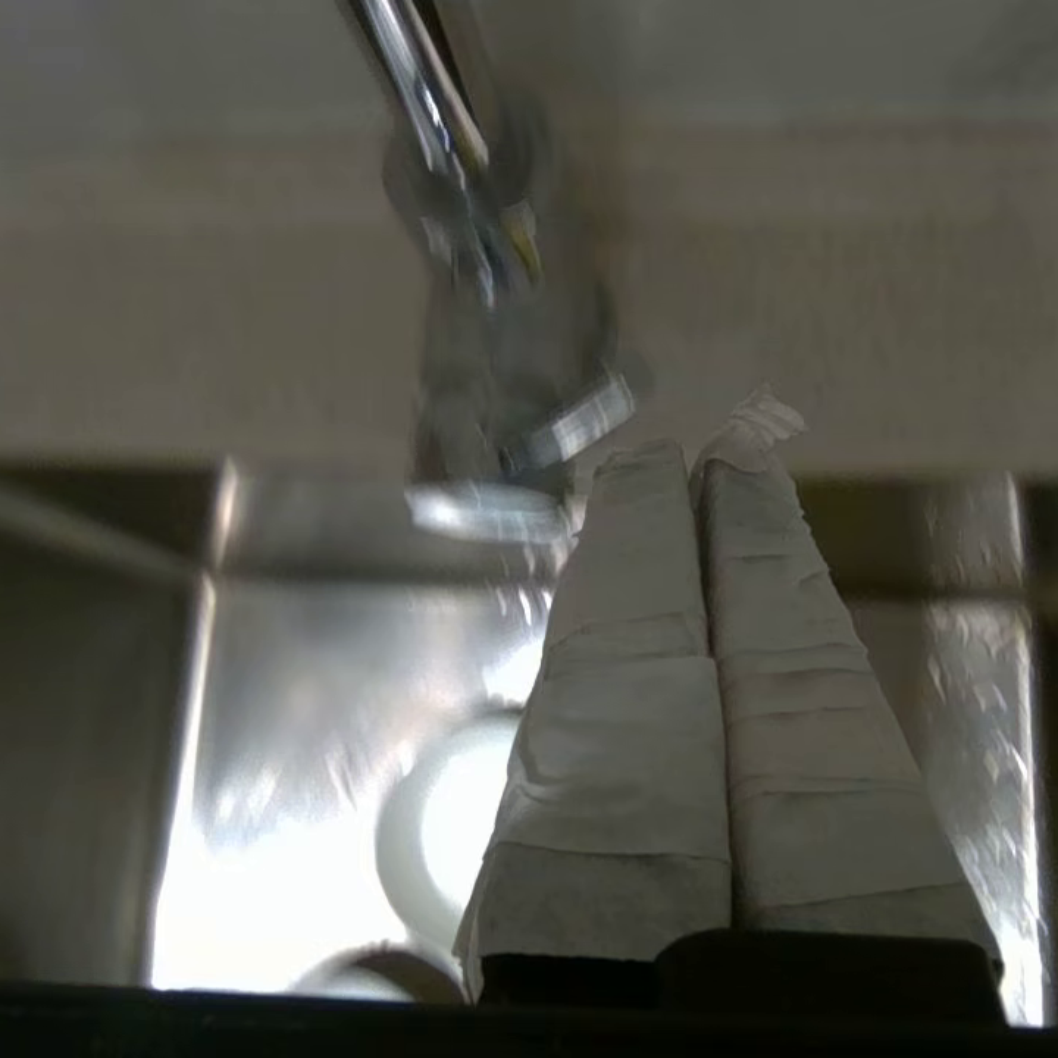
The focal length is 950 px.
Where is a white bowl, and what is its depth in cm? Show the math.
Location: (431, 836)
Opposite edges: (407, 927), (461, 721)
Size in the image = √((461 - 407)² + (927 - 721)²) = 213 px
Physical size ≈ 11.0 cm
Depth = focal length × physical size / size in the image = 950 × 11.0 / 213 = 49.1 cm
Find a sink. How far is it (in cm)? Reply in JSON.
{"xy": [21, 704], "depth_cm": 44.8}
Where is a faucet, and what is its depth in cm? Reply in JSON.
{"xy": [490, 338], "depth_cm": 26.5}
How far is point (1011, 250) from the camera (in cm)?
32.8
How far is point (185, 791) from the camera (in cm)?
54.7
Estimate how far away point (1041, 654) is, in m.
0.494
